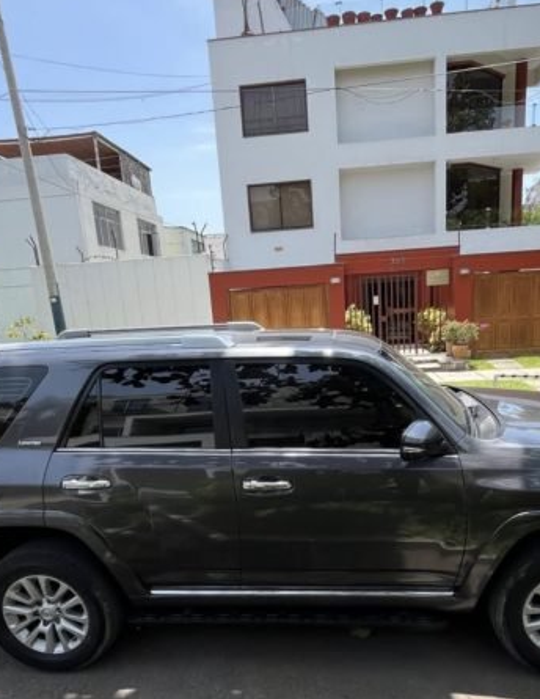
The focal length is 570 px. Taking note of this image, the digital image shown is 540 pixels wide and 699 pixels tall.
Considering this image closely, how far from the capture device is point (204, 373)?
318cm

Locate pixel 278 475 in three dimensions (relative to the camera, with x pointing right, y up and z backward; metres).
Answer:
(0.05, -0.67, -2.94)

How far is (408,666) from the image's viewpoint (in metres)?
2.99

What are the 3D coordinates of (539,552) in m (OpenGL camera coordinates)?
(1.39, -1.05, -2.80)

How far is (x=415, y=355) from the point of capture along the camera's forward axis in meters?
16.5

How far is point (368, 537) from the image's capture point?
2889mm

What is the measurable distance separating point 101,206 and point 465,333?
1711 centimetres

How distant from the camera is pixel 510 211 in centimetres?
2105

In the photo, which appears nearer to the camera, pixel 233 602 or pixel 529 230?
pixel 233 602

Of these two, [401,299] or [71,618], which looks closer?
[71,618]

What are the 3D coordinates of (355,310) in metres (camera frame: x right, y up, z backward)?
(2.37, 0.99, -15.89)

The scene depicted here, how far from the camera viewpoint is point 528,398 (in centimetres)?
423

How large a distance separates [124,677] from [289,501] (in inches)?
55.9

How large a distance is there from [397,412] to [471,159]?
18664 mm

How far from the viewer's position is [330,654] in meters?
3.16

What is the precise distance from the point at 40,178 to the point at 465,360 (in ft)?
54.5

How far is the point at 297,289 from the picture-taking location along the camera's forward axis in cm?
1655

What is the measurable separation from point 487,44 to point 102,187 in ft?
51.3

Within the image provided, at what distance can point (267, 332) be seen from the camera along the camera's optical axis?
12.5ft

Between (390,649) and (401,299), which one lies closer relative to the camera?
(390,649)

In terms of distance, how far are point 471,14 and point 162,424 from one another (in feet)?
65.9
